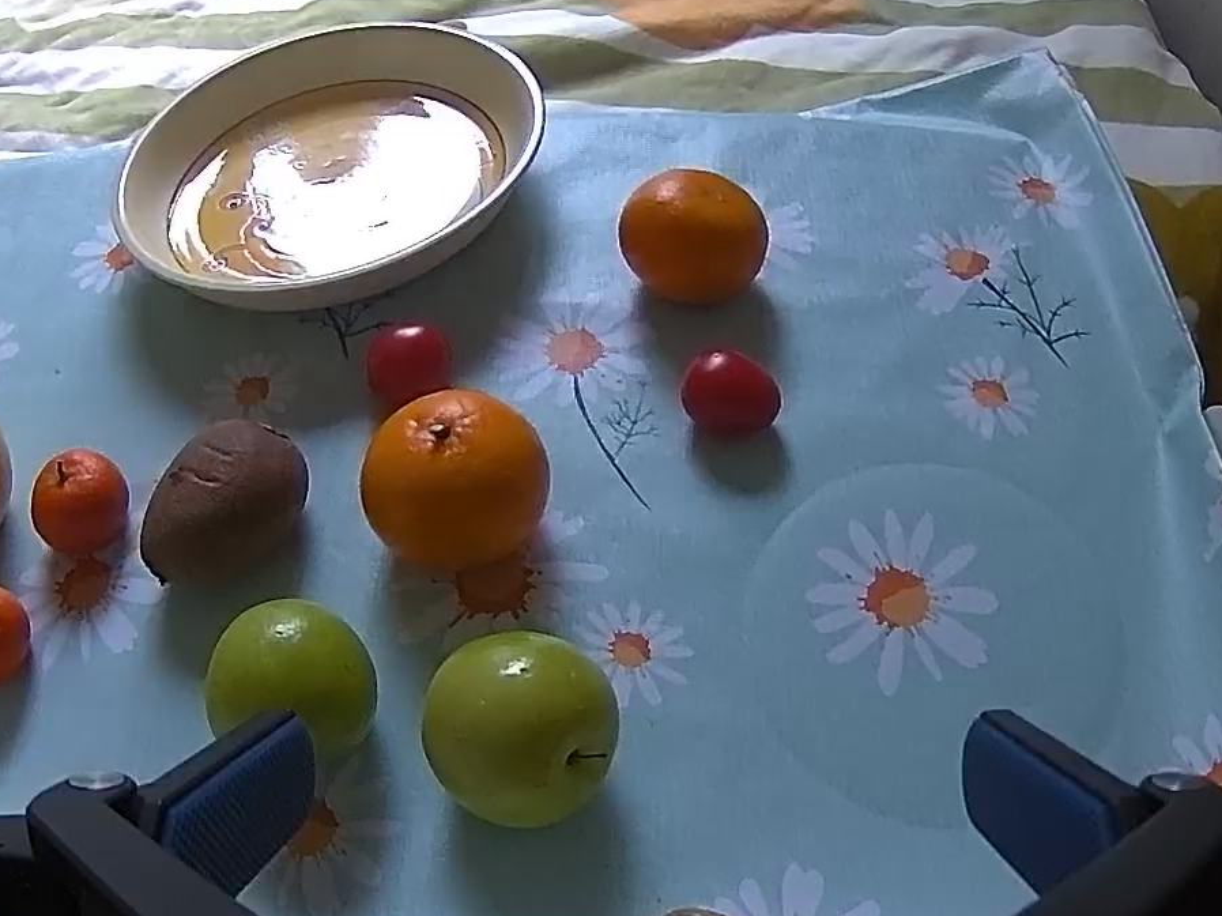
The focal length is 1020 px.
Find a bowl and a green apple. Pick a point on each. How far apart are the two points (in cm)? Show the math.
Bowl: pixel (335, 283), depth ~ 37.1 cm
Green apple: pixel (521, 728), depth ~ 25.7 cm
Offset across the image ~ 16.2 cm
Depth offset = 37.1 - 25.7 = 11.4 cm
Distance = sqrt(offset across the image**2 + depth offset**2) = sqrt(16.2**2 + 11.4**2) = 19.8 cm
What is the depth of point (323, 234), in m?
0.423
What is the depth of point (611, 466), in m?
0.360
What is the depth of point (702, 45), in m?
0.821
